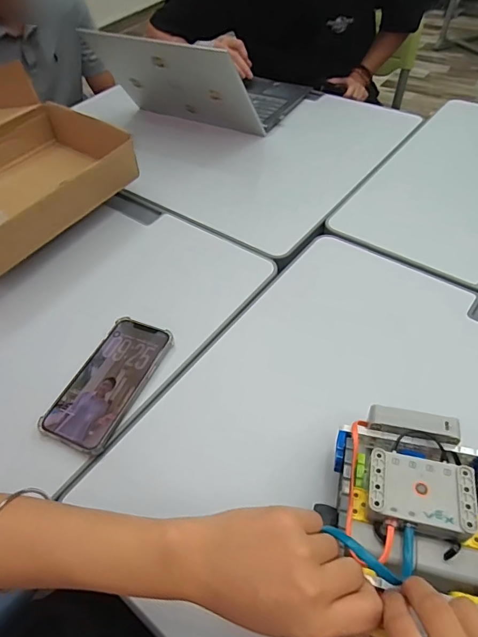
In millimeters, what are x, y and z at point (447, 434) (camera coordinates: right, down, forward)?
(179, 100, 366)

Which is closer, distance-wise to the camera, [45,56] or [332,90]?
[332,90]

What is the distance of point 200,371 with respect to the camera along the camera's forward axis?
1.618 feet

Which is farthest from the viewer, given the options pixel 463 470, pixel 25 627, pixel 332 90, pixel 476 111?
pixel 332 90

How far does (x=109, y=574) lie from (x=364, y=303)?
1.393 feet

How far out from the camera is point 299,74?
1.112m

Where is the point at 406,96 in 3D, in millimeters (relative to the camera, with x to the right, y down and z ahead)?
(867, -1147, 2204)

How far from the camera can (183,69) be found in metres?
0.746

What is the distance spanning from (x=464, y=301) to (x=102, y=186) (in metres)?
0.522

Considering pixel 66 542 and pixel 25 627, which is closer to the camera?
pixel 66 542

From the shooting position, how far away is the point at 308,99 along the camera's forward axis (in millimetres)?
911

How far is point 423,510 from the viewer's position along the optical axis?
1.028ft

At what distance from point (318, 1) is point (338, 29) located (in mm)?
76

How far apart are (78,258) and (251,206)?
0.320 m

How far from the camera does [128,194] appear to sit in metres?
0.699

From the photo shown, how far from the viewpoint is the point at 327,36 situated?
1.058m

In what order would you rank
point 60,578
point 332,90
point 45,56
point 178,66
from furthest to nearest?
1. point 45,56
2. point 332,90
3. point 178,66
4. point 60,578

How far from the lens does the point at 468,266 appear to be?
0.568 meters

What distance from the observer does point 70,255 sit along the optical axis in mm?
611

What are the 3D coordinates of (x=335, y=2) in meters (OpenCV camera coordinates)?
(0.228, -0.748, 1.007)

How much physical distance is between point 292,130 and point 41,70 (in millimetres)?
887

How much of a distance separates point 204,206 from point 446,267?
0.402m

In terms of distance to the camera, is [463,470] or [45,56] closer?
[463,470]
